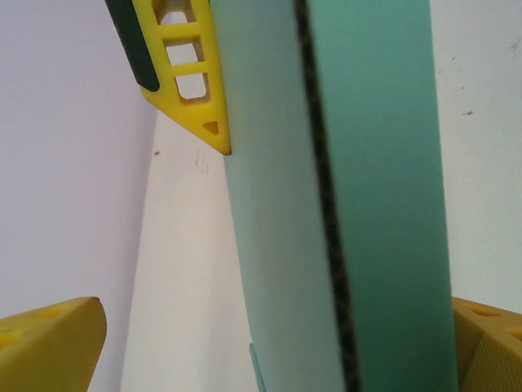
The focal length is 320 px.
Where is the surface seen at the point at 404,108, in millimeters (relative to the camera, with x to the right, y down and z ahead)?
(25, -15, 55)

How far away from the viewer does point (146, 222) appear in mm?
482

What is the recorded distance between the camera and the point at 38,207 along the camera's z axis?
37.3 centimetres

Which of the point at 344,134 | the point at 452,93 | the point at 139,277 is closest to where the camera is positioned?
the point at 344,134

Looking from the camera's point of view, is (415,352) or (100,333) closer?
(415,352)

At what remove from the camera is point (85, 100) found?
41.2 centimetres

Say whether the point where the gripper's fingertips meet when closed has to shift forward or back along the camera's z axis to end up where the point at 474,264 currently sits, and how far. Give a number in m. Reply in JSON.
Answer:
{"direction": "forward", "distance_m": 0.084}

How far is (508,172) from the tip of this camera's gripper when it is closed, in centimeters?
16.5

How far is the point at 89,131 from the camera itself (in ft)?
1.361

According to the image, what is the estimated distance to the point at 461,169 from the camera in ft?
0.626

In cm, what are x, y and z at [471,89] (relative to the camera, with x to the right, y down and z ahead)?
(13.1, -6.5, 19.4)

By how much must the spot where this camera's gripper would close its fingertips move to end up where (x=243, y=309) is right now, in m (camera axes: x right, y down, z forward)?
(-0.016, 0.073, 0.212)

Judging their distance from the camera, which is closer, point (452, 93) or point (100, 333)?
point (100, 333)

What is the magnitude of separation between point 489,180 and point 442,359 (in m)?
0.157

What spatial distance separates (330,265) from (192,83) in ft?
1.390

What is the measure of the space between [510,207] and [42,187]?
443mm

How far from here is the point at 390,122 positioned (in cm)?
5.5

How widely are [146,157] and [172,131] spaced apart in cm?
5.5

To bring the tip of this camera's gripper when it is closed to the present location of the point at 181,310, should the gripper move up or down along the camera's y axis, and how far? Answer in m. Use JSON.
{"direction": "down", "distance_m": 0.100}

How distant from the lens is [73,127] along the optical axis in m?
0.401

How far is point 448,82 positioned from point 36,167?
0.421m

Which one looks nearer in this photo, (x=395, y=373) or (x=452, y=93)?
(x=395, y=373)

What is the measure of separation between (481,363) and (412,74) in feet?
0.214

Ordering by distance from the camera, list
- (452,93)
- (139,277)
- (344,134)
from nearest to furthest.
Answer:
(344,134), (452,93), (139,277)

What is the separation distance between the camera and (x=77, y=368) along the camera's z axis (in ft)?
0.266

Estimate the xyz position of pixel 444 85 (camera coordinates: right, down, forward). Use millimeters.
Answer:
(121, -72, 206)

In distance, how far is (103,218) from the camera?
1.397ft
